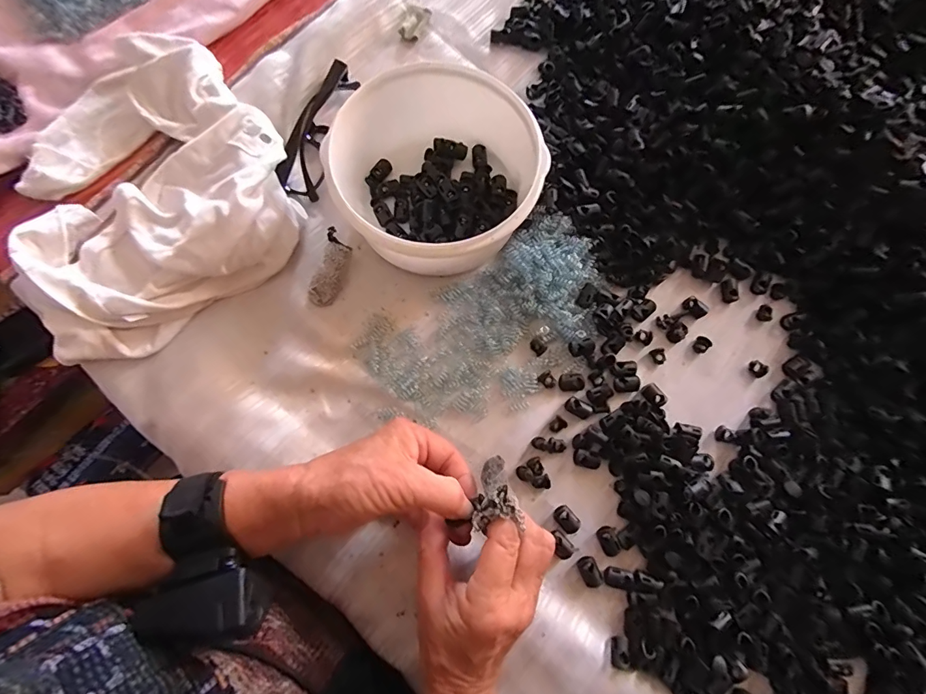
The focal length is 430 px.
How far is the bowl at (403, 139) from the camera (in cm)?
35.2
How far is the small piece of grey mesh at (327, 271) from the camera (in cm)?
36.5
